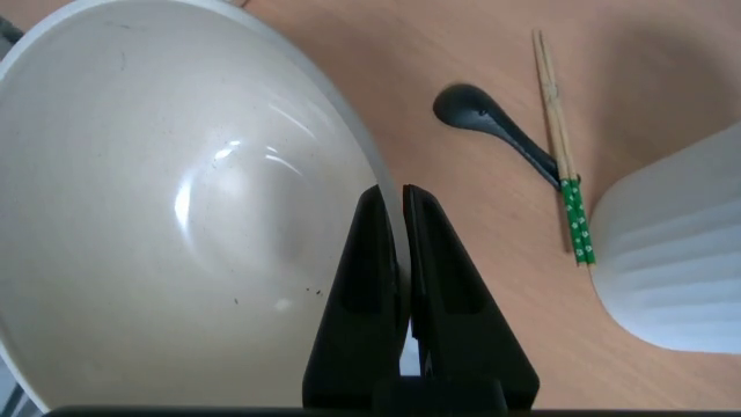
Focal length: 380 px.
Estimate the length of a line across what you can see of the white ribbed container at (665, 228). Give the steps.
Physical span: about 13.7 cm
Opposite edges: (665, 158), (665, 348)
Apparent span = 348 - 158 = 190 px
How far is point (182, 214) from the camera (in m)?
0.167
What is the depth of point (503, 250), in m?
0.305
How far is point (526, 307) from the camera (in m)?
0.295
